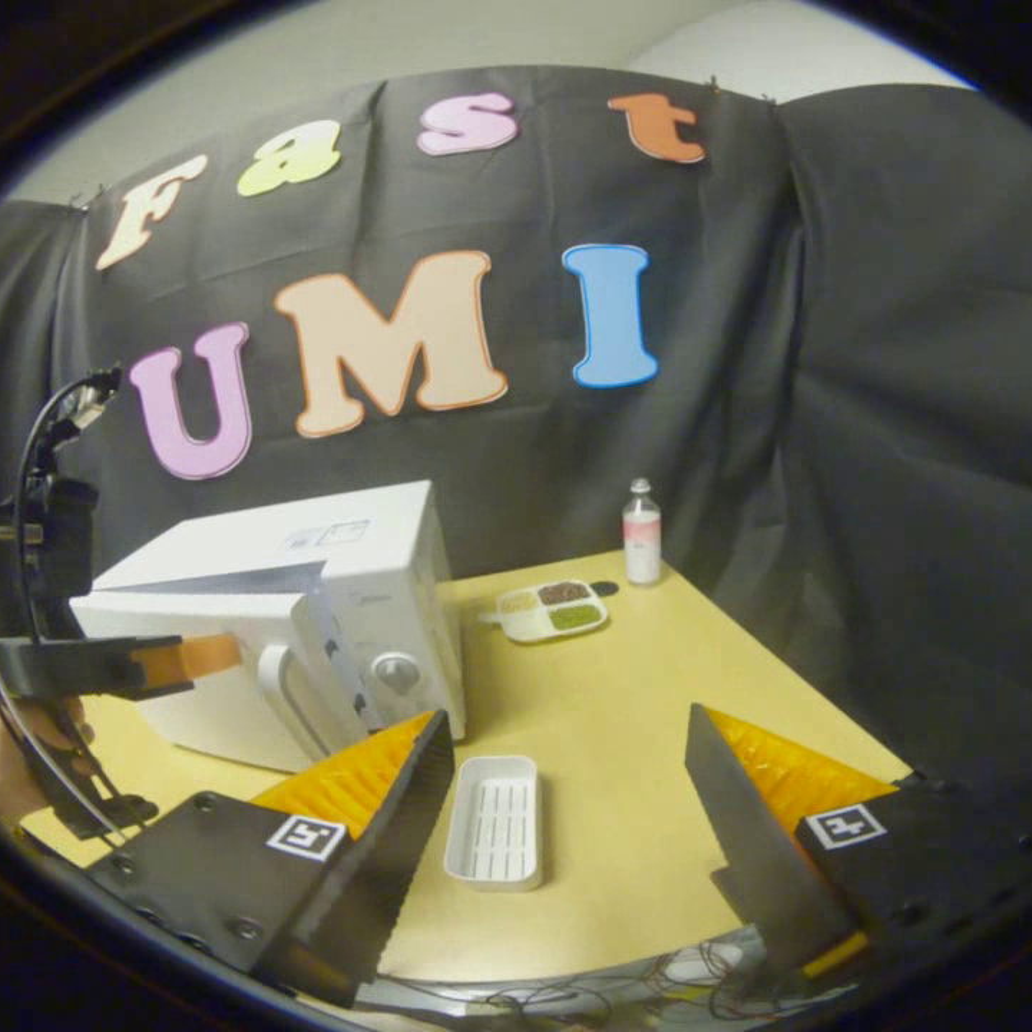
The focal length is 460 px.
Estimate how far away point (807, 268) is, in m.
0.680
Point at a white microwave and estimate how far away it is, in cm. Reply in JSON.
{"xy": [318, 631], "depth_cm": 35.4}
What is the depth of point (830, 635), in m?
0.842
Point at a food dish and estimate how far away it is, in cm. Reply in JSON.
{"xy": [549, 611], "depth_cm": 68.8}
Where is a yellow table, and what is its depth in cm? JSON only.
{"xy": [632, 731], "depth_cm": 43.9}
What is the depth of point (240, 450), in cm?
67.9
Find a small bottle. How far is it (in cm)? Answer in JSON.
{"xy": [642, 533], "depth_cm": 72.5}
